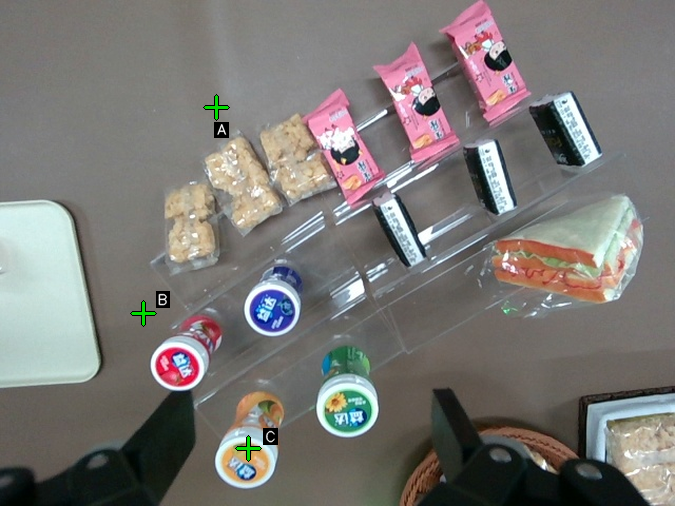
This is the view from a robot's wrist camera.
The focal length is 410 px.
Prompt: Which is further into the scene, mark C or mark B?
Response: Mark B is deeper.

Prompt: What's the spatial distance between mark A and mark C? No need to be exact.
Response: ~406 mm

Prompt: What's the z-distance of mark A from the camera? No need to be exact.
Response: Close to 522 mm.

